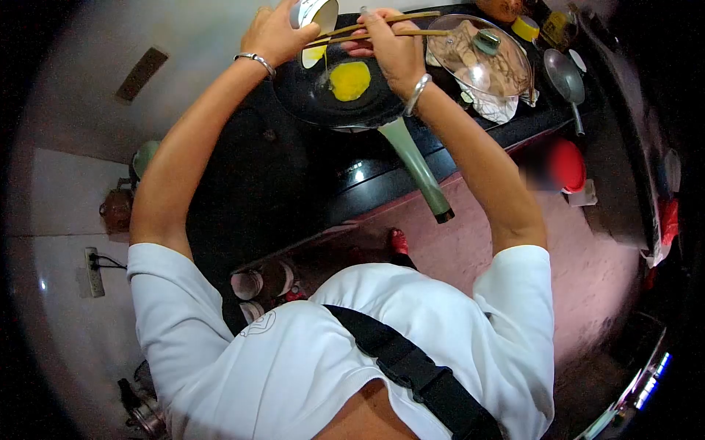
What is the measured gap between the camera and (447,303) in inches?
7.71

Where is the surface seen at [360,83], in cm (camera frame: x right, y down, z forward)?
(2.2, -31.3, 45.9)

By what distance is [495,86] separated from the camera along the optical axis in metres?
0.435

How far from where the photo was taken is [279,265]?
39.93 inches

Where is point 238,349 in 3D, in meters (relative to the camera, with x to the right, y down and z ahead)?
(-0.104, 0.123, 0.164)

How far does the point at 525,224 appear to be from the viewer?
0.200 metres

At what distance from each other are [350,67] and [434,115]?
361 millimetres

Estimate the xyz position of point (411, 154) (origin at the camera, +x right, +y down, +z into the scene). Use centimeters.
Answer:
(9.9, -10.3, 34.8)

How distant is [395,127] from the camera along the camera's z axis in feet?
1.176

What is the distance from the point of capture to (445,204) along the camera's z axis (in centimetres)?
32.5

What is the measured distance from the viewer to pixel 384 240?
4.180ft

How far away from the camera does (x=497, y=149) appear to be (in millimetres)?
199

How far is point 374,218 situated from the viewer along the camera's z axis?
1254mm
